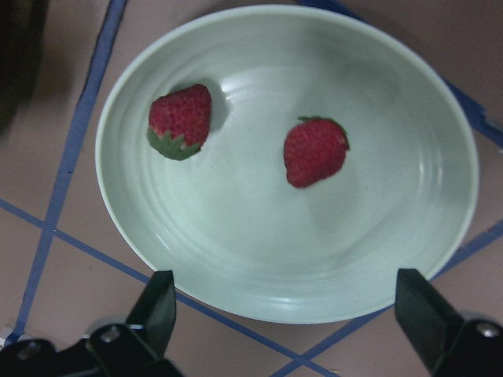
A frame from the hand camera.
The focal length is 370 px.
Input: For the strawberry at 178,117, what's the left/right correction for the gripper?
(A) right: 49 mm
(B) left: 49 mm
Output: (B) left: 49 mm
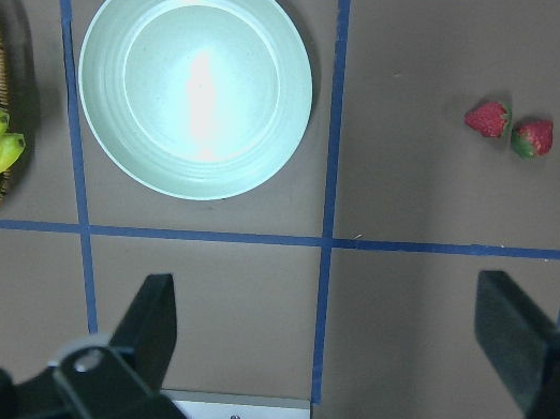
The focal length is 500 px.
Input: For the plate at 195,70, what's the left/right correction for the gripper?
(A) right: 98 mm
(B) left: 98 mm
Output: (B) left: 98 mm
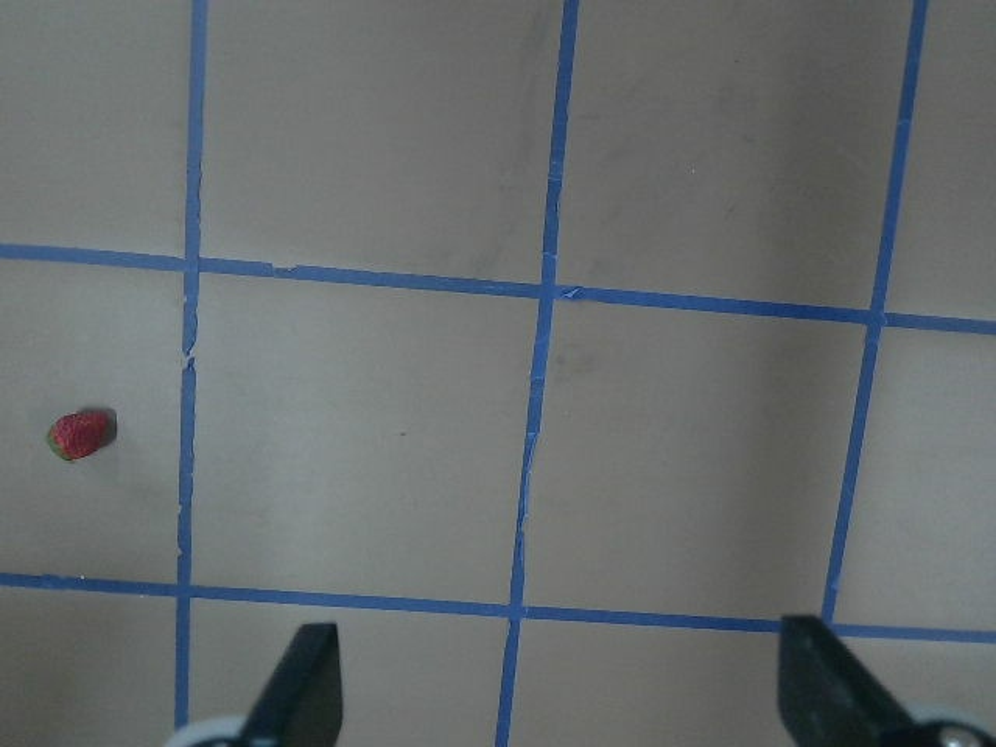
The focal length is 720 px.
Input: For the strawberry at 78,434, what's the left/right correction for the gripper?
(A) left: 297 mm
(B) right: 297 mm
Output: (A) left: 297 mm
